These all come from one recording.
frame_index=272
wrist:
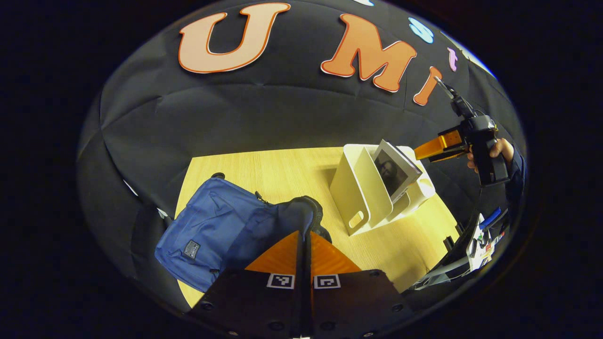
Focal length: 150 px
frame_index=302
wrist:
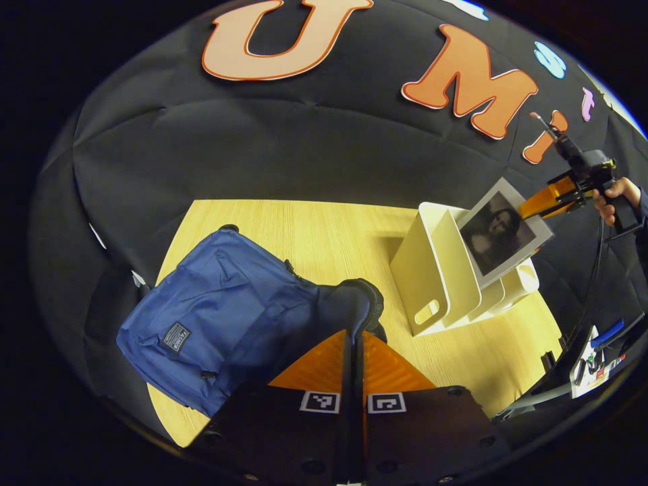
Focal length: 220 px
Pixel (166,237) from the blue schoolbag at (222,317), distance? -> 45.8 cm
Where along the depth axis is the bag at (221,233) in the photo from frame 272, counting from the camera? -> 27.3 cm
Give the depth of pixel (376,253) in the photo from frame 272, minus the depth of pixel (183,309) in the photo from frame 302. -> 10.3 cm
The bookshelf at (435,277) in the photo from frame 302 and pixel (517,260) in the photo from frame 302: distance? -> 16.2 cm
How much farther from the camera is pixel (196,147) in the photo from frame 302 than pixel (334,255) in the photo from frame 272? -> 30.3 cm
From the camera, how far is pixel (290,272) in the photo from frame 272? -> 7.3 cm
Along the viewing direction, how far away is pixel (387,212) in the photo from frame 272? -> 35.3 cm
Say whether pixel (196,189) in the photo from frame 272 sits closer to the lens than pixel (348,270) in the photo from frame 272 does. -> No
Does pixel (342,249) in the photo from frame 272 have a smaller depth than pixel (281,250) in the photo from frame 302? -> Yes
